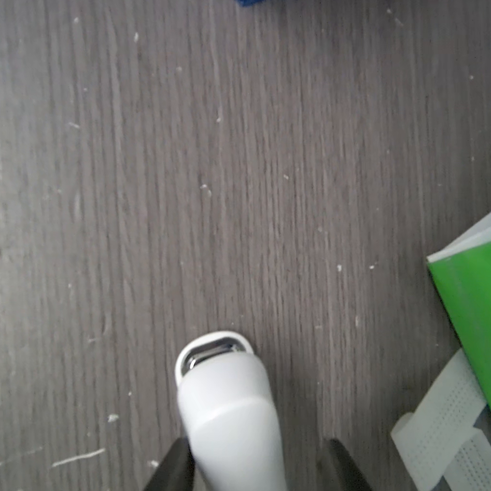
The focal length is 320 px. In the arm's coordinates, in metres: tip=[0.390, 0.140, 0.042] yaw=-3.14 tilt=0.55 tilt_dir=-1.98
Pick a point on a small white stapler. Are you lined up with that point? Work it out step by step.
Small white stapler: pixel (232, 428)
Going straight down, the gripper lands at: (269, 454)
Gap right in the picture ≈ -0.013 m
Gap up in the picture ≈ 0.013 m
Picture right, in the arm's axes = (cos(yaw), sin(yaw)) = (cos(-3.14), sin(-3.14)) = (-1.000, -0.002)
Picture up, in the arm's axes = (-sin(yaw), cos(yaw)) = (0.002, -1.000)
Move = gap right × picture right + gap up × picture up = -0.013 × (-1.000, -0.002) + 0.013 × (0.002, -1.000) = (0.013, -0.013) m
New position = tip + move = (0.390, 0.140) + (0.013, -0.013) = (0.403, 0.127) m
Length of the move = √(0.013² + (-0.013)²) = 0.018 m
Lined up (within 0.02 m)? 0.018 < 0.02, so yes
